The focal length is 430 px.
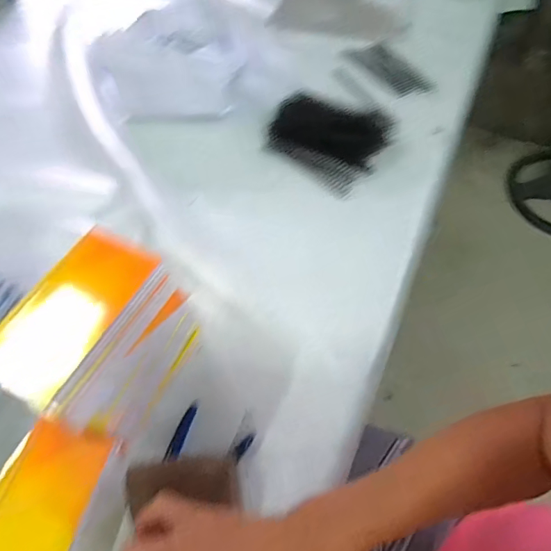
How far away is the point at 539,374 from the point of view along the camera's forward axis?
1.578 metres

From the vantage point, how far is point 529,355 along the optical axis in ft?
5.208

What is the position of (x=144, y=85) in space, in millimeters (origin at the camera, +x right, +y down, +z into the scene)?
(-191, -278, 626)

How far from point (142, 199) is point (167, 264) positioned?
0.406 feet

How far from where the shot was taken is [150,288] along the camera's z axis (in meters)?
0.363

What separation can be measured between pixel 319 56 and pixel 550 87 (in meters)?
1.327

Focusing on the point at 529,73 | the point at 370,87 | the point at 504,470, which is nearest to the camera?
the point at 504,470

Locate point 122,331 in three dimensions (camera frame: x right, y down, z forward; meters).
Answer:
(-0.121, 0.043, 0.357)

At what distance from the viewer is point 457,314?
66.33 inches

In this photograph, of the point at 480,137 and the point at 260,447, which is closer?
the point at 260,447

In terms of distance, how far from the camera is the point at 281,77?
0.656 metres

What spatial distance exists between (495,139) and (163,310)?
1722 millimetres

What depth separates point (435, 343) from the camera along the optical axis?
4.941ft

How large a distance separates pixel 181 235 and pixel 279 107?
252 millimetres

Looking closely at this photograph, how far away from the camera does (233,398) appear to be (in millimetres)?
442

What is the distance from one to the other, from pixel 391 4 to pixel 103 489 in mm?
897

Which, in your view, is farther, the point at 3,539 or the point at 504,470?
the point at 3,539

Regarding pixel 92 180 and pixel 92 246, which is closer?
pixel 92 246

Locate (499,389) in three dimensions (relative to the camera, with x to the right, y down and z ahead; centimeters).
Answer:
(90.2, 45.5, 169.2)

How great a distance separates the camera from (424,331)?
59.36 inches

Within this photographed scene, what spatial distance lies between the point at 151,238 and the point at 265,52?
36.4 centimetres

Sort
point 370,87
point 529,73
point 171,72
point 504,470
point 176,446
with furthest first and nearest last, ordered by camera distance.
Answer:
point 529,73 > point 370,87 > point 171,72 > point 176,446 > point 504,470

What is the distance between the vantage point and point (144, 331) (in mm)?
378
